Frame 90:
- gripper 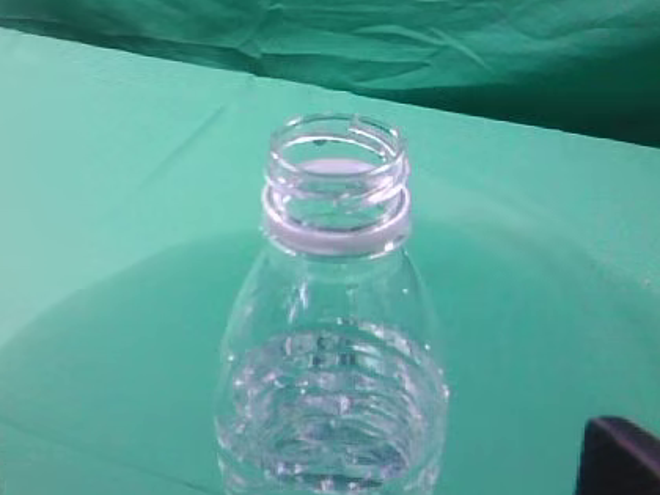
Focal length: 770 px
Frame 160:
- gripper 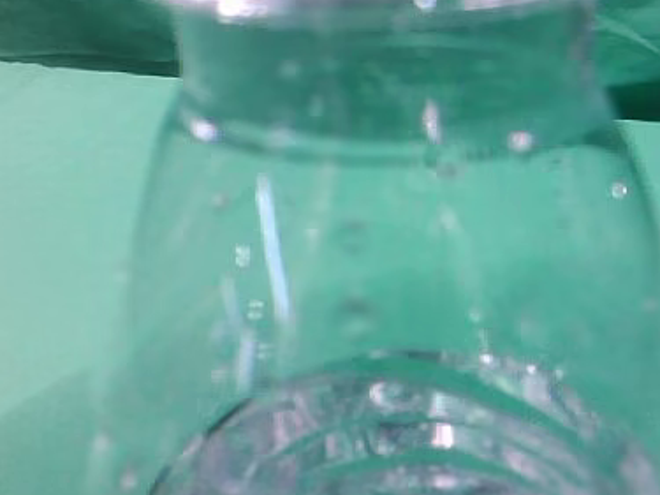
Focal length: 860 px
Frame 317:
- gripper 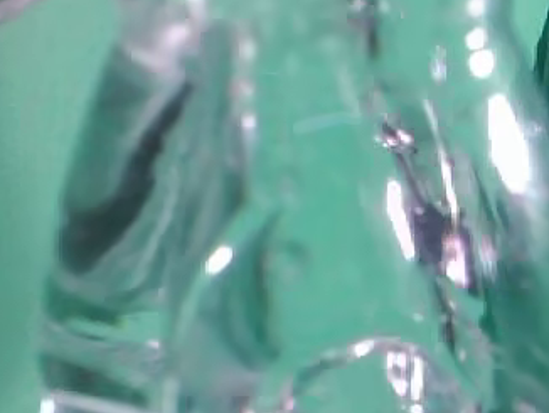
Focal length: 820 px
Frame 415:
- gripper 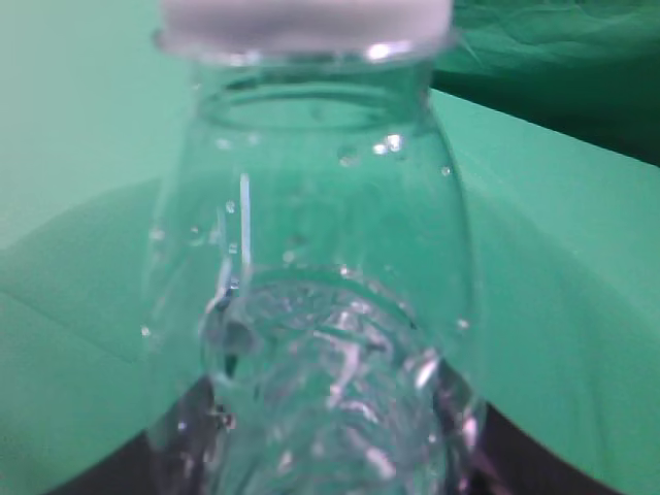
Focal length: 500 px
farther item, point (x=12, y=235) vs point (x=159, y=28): point (x=159, y=28)
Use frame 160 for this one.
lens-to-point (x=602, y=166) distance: 38.7 cm
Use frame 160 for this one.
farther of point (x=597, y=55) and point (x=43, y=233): point (x=597, y=55)
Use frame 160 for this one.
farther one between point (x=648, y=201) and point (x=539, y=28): point (x=539, y=28)
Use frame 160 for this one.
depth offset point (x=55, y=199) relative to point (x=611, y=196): 5.7 cm
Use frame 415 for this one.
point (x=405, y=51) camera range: 46.5 cm
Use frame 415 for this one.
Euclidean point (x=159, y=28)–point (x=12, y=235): 27.6 cm
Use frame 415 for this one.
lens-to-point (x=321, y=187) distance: 34.3 cm
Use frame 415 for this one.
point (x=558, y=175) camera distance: 39.0 cm
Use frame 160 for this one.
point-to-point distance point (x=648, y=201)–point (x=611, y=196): 1.6 cm
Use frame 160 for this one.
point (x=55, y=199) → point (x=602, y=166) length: 25.5 cm
